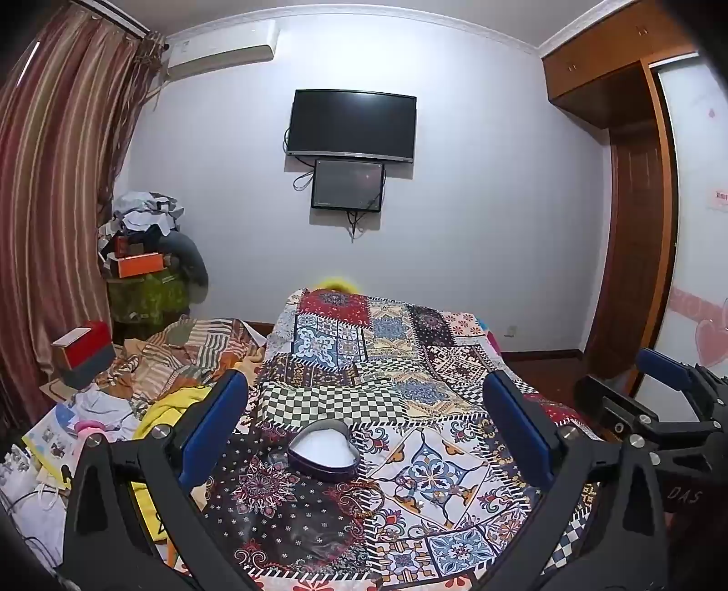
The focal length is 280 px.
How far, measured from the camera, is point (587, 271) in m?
1.742

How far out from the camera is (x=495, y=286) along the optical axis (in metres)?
1.743

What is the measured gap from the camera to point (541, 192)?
1.579 meters

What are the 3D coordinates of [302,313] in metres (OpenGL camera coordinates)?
(-0.195, -0.062, -0.855)

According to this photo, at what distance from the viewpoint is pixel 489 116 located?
4.720 feet

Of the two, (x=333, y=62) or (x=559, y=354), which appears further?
(x=559, y=354)

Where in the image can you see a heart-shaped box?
(323, 450)

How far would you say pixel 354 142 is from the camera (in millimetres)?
1414

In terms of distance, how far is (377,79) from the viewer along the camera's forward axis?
1.365m

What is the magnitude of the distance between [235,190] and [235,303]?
2.371ft

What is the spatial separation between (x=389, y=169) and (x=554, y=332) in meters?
1.773

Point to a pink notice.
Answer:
(718, 201)

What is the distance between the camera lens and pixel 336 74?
1343mm

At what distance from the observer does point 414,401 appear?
1.627 feet

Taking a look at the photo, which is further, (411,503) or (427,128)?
(427,128)

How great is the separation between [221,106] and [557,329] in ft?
9.753

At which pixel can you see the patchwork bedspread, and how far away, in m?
[432, 364], 0.791 m

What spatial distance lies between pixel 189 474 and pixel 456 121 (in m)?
1.899

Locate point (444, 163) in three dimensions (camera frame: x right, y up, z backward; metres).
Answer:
(0.483, 0.786, -1.523)

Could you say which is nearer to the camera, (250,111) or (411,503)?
(411,503)
